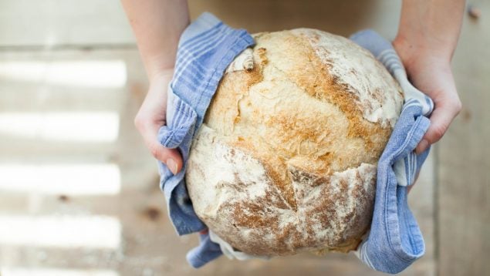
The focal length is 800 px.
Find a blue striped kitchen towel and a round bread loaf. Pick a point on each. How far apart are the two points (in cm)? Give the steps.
Blue striped kitchen towel: at (190, 112), depth ≈ 88.3 cm
Round bread loaf: at (294, 144), depth ≈ 85.8 cm
Difference in the image plane ≈ 11.8 cm
Depth difference = 88.3 - 85.8 = 2.5 cm
Straight-line distance = √(difference in the image plane² + depth difference²) = √(11.8² + 2.5²) = 12.1 cm
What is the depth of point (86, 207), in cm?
126.3
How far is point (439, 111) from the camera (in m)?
0.940
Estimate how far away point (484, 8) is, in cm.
127.0
